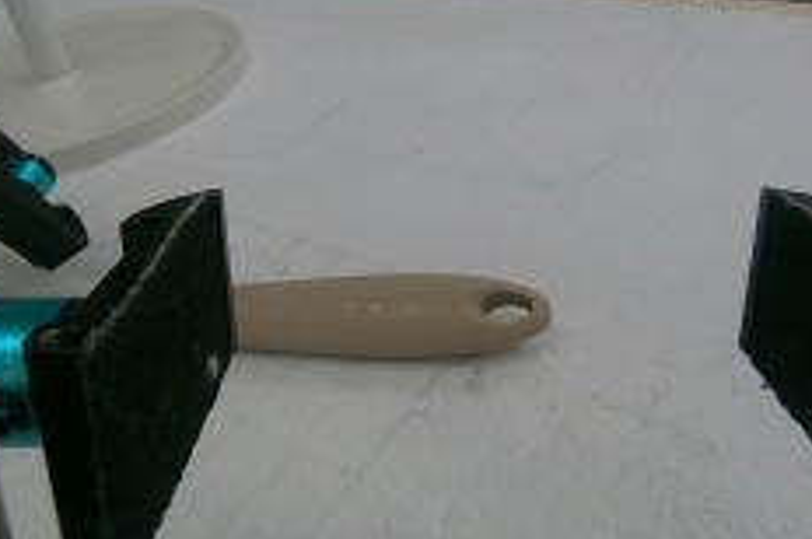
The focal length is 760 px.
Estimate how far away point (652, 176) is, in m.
0.28
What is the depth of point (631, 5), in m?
0.42
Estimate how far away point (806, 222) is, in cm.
8.9
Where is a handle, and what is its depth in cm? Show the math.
Location: (379, 316)
Opposite edges: (393, 274), (393, 355)
Apparent size = 355 - 274 = 81 px
True size: about 2.2 cm
Depth = focal length * true size / apparent size = 760 * 2.2 / 81 = 20.6 cm
